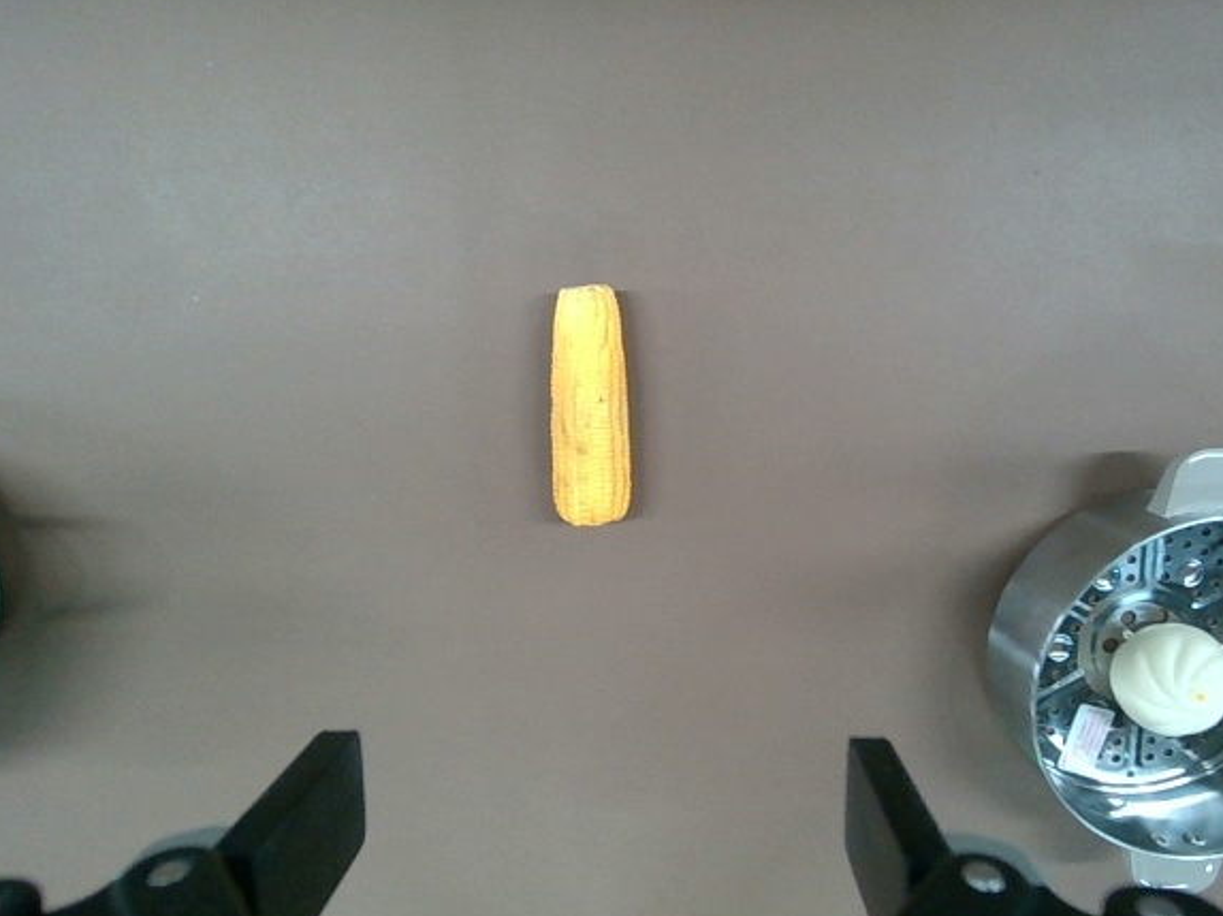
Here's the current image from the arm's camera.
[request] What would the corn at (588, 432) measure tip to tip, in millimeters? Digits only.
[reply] 152
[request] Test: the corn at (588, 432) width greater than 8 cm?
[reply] Nope
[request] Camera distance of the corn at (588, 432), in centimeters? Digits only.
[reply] 52.2
